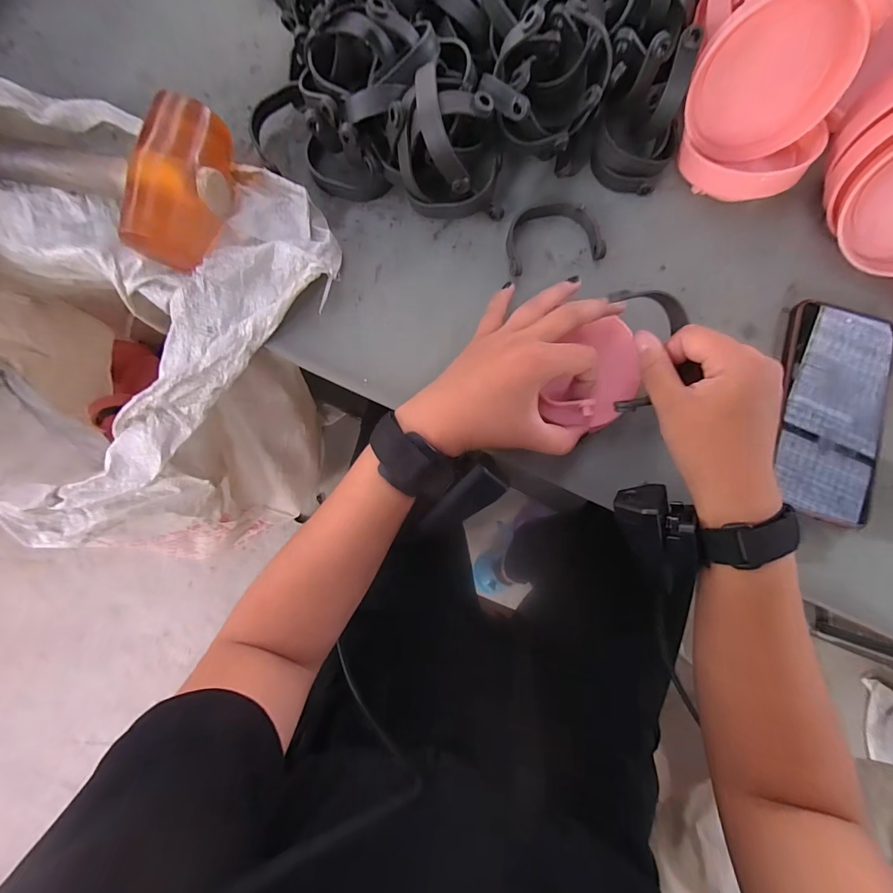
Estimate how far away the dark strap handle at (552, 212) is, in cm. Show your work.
Edge pixels: (505, 247), (599, 228)
True span ~ 7.7 cm
Span in the image = sqrt((599 - 505)**2 + (247 - 228)**2) = 96 px
Focal length ~ 400 px
Depth = focal length * true span / span in the image = 400 * 7.7 / 96 = 32.1 cm
